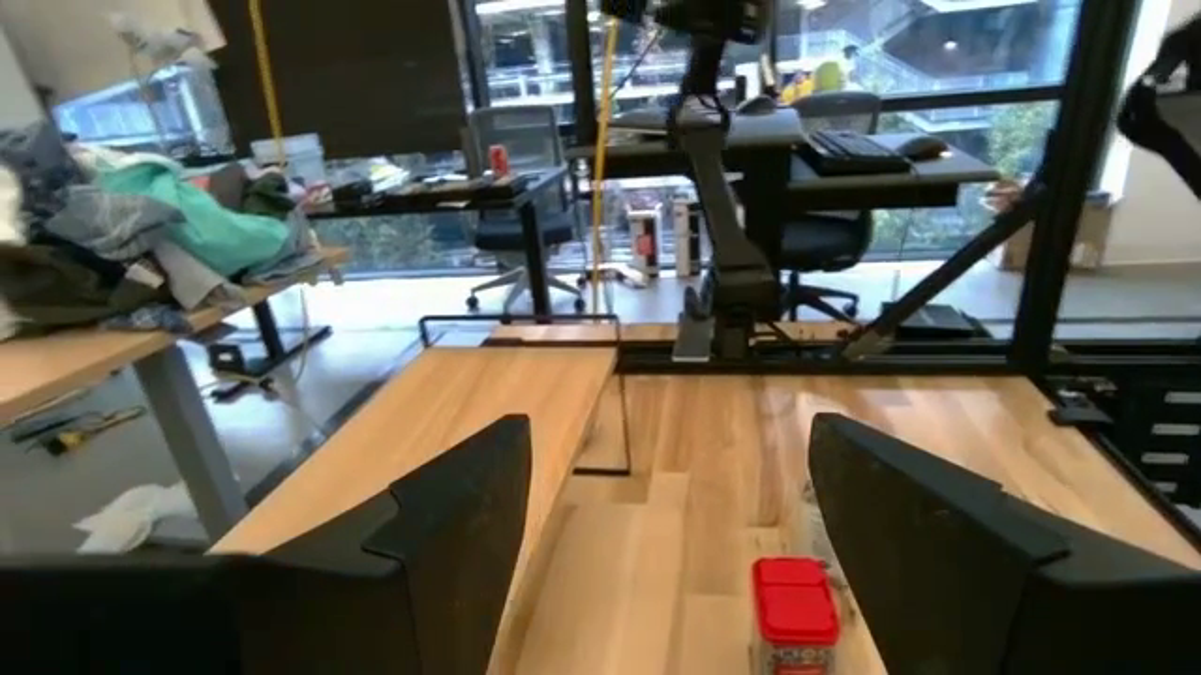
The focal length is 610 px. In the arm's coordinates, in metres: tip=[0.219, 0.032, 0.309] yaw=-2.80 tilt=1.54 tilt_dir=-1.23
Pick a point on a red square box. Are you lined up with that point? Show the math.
Red square box: at (792, 612)
Going straight down, the gripper lands: below the picture
Offset right in the picture: about 0.083 m
Offset up in the picture: about 0.184 m
Picture right, in the arm's axes = (cos(yaw), sin(yaw)) = (cos(-2.80), sin(-2.80)) = (-0.942, -0.335)
Picture up, in the arm's axes = (-sin(yaw), cos(yaw)) = (0.335, -0.942)
Move = offset right * picture right + offset up * picture up = 0.083 * (-0.942, -0.335) + 0.184 * (0.335, -0.942) = (-0.017, -0.201) m
New position = tip + move = (0.219, 0.032) + (-0.017, -0.201) = (0.202, -0.169) m
Distance to move = sqrt((-0.017)^2 + (-0.201)^2) = 0.202 m
Lined up (within 0.02 m)? 0.202 >= 0.02, so no
